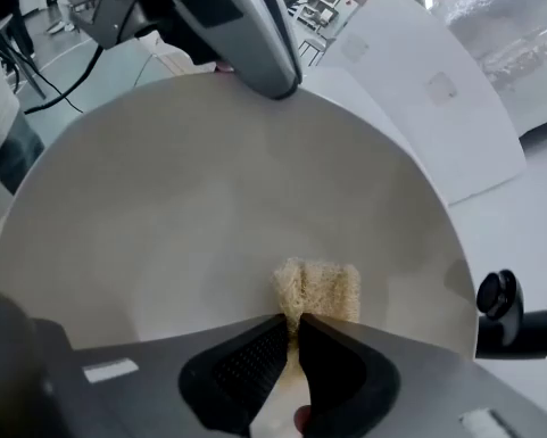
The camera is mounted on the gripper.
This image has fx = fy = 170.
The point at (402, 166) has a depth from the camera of 9.6 cm.
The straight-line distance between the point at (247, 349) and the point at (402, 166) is 14.3 cm.
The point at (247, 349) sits 6.8 cm from the camera.
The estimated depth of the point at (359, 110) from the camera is 26.6 cm.
